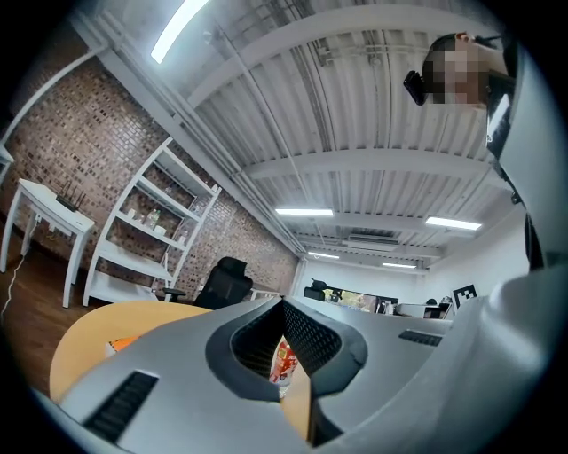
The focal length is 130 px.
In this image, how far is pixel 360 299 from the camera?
14.604 feet

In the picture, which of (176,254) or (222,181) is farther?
(222,181)

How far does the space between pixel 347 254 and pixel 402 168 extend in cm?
431.4

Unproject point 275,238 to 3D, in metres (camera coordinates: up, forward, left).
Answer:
(-0.413, 4.478, 0.248)

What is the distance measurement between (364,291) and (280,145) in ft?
18.32

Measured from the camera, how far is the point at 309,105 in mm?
1289

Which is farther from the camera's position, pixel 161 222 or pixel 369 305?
pixel 369 305

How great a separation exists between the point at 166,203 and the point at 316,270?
5.47 meters

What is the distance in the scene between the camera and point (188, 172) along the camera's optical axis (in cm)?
135.3

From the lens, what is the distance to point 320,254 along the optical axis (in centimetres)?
512.9

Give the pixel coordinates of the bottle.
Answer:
[283,362]

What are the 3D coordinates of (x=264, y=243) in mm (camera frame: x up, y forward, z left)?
(-494, 3919, 557)

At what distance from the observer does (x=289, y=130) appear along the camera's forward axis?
170.2 centimetres

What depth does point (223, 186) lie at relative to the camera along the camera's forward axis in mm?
2520

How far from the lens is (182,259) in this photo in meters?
1.42

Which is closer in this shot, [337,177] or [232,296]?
[232,296]

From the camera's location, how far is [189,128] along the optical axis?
152.0cm

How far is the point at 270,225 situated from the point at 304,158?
2437mm
